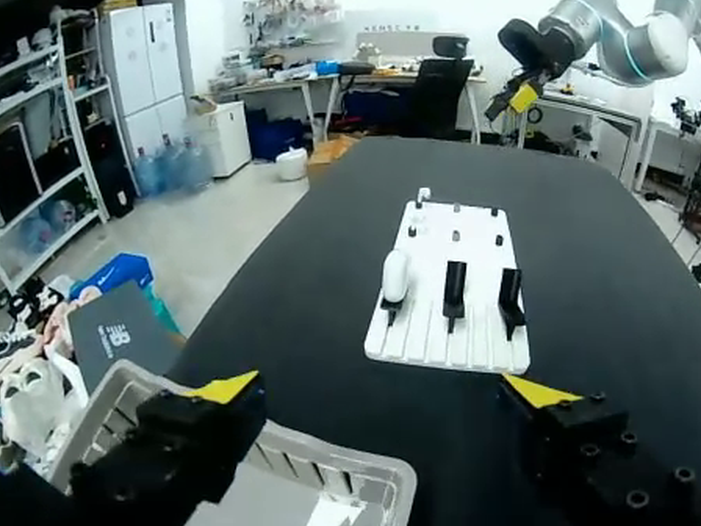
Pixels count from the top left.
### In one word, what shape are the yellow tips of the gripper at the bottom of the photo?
Triangular

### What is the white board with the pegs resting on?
The white board is resting on the dark table.

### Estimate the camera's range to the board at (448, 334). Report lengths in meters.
0.31 meters

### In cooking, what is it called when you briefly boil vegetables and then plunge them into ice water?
Blanching

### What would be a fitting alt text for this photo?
A gripper's view of a dark table in a cluttered workshop, with a robot arm at the far side.

